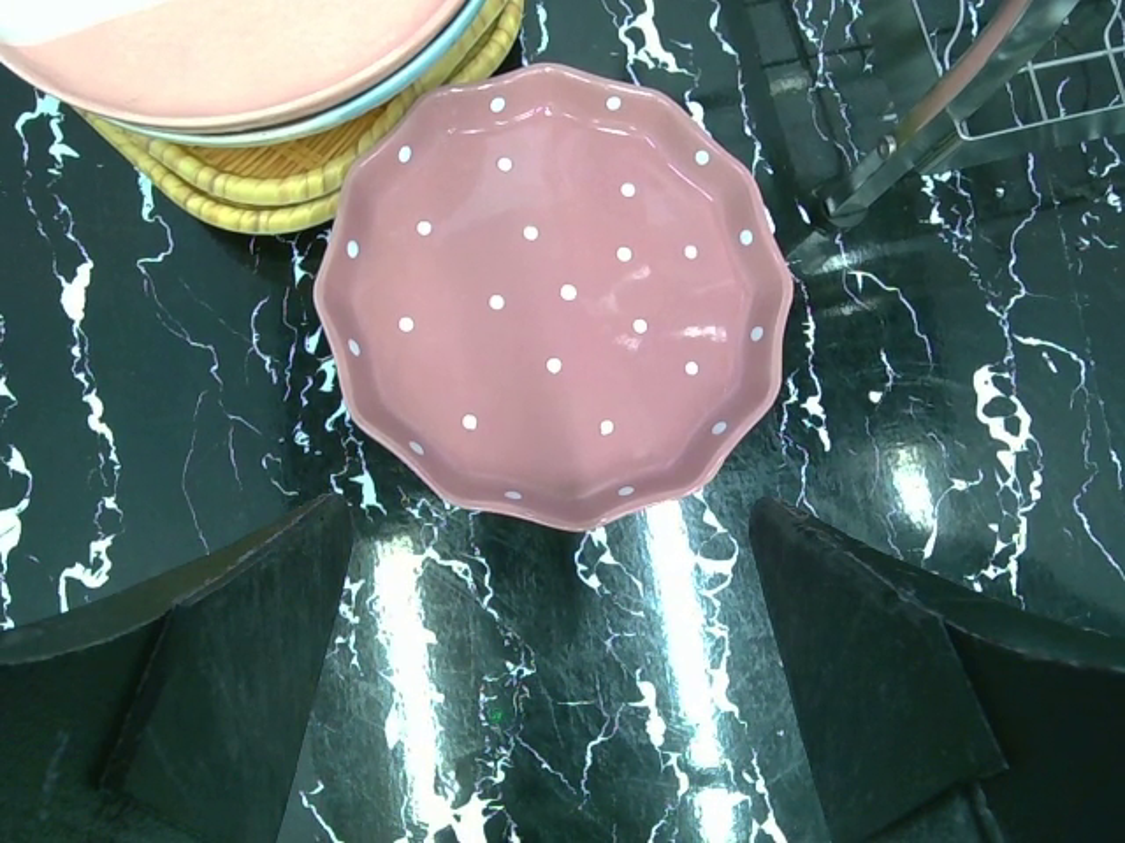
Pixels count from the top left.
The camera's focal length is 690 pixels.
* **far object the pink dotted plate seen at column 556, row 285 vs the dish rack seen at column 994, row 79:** The pink dotted plate.
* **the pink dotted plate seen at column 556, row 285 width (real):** 19.0 centimeters.
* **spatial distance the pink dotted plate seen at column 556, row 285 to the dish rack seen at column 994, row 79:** 17.0 centimeters.
